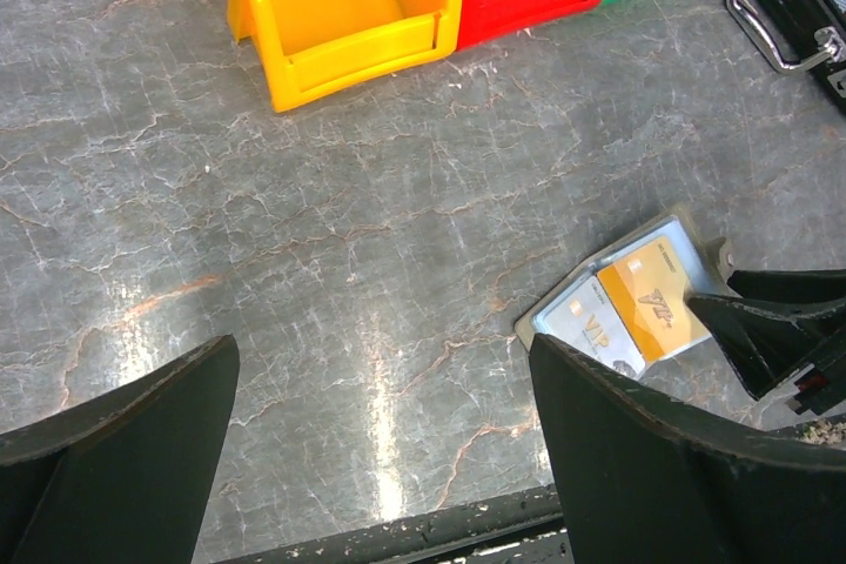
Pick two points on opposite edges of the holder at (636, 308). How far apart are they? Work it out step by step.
Physical size: about 9.2 cm
Opposite edges: (600, 252), (663, 359)
Apparent size = sqrt((663 - 600)^2 + (359 - 252)^2) = 124 px
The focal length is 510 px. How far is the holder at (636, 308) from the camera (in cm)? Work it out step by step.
Depth = focal length * physical size / apparent size = 510 * 9.2 / 124 = 37.8 cm
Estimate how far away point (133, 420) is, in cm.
8.7
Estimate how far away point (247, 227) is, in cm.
30.0
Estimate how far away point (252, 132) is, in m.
0.301
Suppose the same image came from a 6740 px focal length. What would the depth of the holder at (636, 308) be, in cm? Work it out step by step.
Depth = focal length * physical size / apparent size = 6740 * 9.2 / 124 = 500.1 cm
